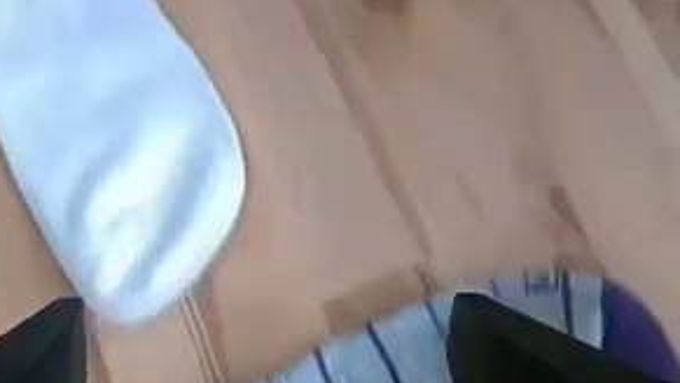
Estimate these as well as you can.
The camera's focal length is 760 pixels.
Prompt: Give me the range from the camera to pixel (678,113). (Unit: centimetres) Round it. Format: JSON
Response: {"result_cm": 25}

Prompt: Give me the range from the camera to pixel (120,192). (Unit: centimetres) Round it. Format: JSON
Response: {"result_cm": 28}

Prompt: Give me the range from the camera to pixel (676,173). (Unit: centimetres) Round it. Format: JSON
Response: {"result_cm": 24}

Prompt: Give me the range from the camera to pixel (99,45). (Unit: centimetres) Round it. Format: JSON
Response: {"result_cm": 30}

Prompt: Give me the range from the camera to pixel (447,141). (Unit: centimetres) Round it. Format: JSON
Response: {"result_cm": 26}

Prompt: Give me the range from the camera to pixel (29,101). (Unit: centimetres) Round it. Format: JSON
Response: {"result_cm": 30}

